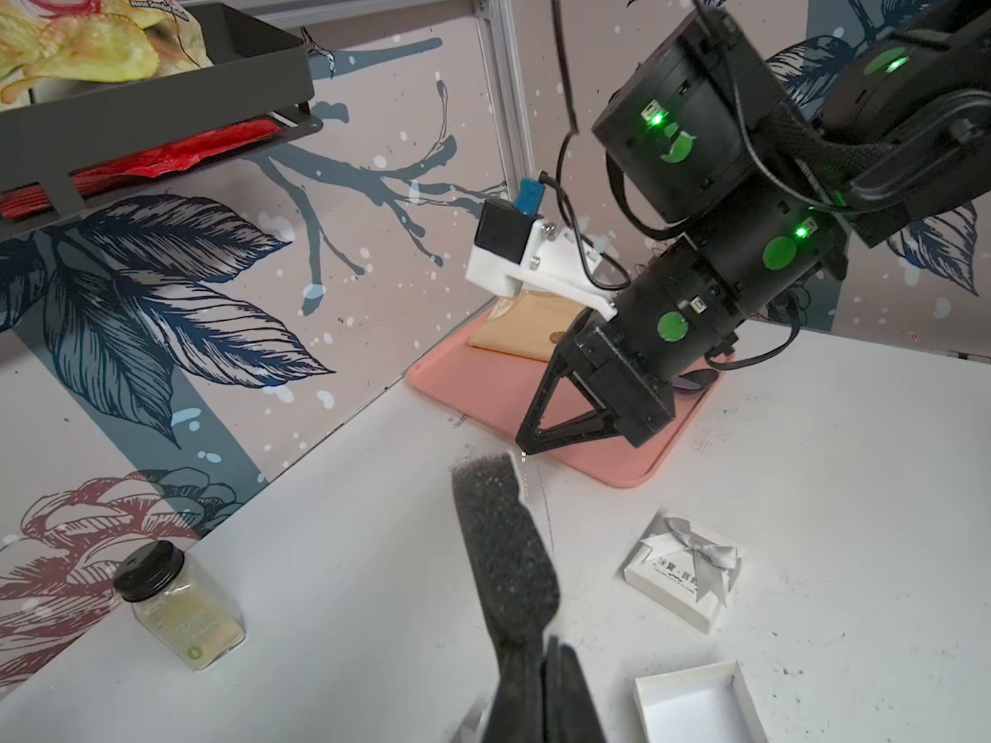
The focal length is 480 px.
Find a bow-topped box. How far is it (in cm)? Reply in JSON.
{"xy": [685, 565], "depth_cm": 38.6}
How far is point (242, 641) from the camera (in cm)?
41.9
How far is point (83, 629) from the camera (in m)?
0.476
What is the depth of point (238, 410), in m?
0.561
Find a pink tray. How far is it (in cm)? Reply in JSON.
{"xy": [467, 378], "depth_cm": 66.1}
